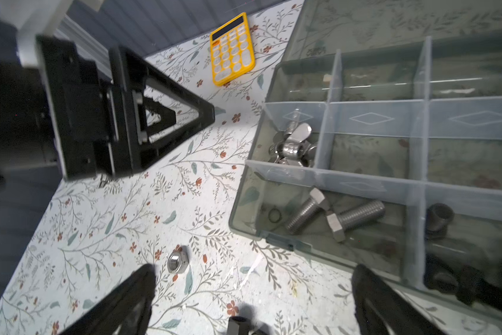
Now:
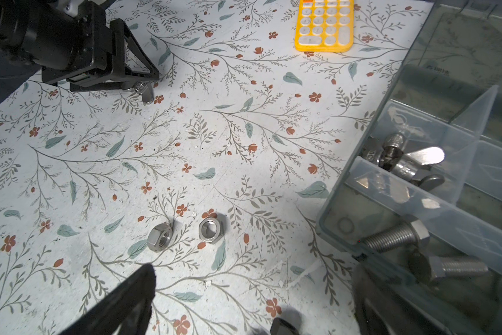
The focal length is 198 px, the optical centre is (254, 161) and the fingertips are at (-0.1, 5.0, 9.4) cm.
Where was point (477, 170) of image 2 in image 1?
[353, 123]
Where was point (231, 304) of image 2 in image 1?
[202, 318]
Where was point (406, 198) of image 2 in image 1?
[303, 174]
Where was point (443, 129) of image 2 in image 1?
[306, 106]
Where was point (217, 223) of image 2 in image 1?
[181, 254]
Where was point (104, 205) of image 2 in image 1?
[108, 273]
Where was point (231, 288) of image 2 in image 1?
[200, 304]
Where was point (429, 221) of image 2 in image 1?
[326, 184]
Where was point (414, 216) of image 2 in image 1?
[314, 186]
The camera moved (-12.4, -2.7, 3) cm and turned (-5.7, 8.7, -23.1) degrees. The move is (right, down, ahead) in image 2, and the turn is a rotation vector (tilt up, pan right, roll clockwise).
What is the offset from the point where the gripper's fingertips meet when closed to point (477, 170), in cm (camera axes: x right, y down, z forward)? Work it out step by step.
Match in image 1: (353, 123)
Lens distortion: small
With the camera's turn undone = (353, 123) rotated by (5.7, -8.7, 23.1) degrees = (330, 140)
Parallax in x = 330 - 477 = -147 px
Pixels from centre = 330 - 254 = 76 px
Depth = (focal length * move right - pixels from centre * move ahead) / parallax = (198 * (-12.4) - 76 * 3) / (-147) = (-2455.2 - 228) / (-147) = -2683.2 / (-147) = 18.3 cm
Right of the camera ~ 20.8 cm
Down from the camera ~ 0.8 cm
Offset = (right, down, depth) - fingertips = (20.8, 0.8, 18.3) - (-0.1, 5.0, 9.4) = (20.9, -4.2, 8.9) cm
If I closed now, would that point be between the fingertips? no
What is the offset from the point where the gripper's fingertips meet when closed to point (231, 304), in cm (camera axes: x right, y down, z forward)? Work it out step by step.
Match in image 1: (202, 318)
Lens distortion: small
With the camera's turn undone = (202, 318) rotated by (5.7, -8.7, 23.1) degrees = (118, 261)
Parallax in x = 118 - 231 = -113 px
Pixels from centre = 118 - 254 = -136 px
Depth = (focal length * move right - pixels from centre * move ahead) / parallax = (198 * (-12.4) - (-136) * 3) / (-113) = (-2455.2 - (-408)) / (-113) = -2047.2 / (-113) = 18.1 cm
Right of the camera ~ -2.0 cm
Down from the camera ~ 12.2 cm
Offset = (right, down, depth) - fingertips = (-2.0, 12.2, 18.1) - (-0.1, 5.0, 9.4) = (-1.9, 7.2, 8.7) cm
If I closed now, would that point be between the fingertips? no
